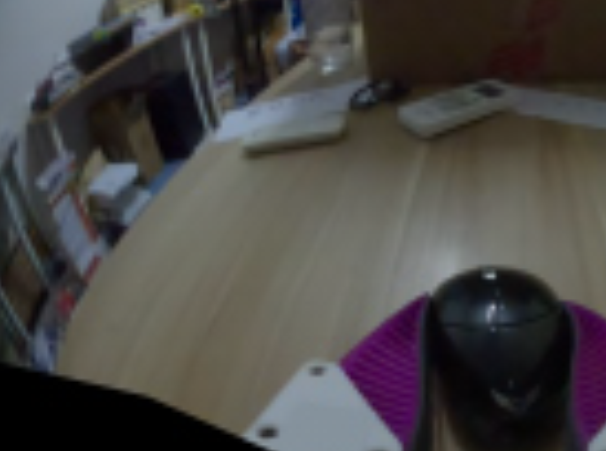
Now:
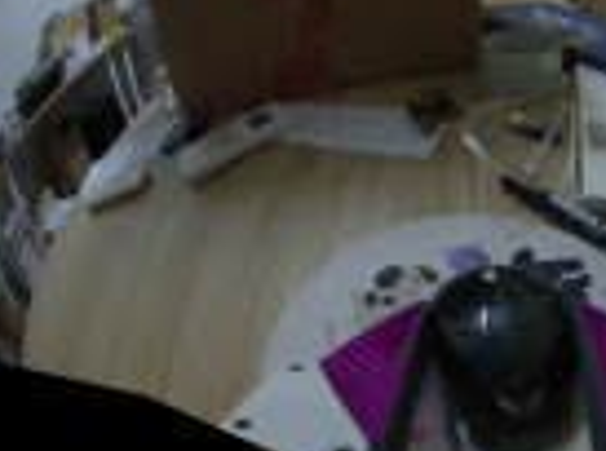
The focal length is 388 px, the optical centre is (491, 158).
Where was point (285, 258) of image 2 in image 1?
[587, 201]
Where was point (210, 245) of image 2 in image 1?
[488, 189]
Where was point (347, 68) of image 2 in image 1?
[557, 62]
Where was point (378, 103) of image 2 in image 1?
[591, 96]
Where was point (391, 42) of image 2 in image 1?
[599, 46]
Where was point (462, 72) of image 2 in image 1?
out of view
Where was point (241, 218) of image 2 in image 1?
[514, 169]
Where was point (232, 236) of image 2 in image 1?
[514, 183]
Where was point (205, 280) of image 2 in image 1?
[500, 219]
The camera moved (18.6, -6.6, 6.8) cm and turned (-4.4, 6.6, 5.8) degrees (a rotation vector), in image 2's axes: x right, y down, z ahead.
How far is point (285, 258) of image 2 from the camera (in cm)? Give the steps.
Same point in image 1: (587, 201)
Lens distortion: too large to triangulate
Estimated depth ≈ 23.6 cm
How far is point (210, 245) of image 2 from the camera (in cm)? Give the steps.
Same point in image 1: (488, 189)
Lens distortion: too large to triangulate
Estimated depth ≈ 23.9 cm
